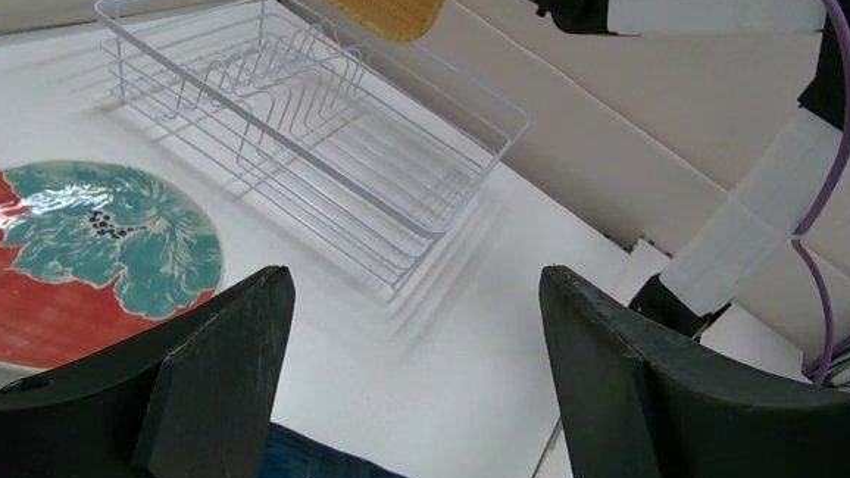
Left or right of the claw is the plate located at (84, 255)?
For the plate located at (84, 255), it's left.
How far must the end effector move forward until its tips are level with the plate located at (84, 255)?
19 cm along the approach axis.
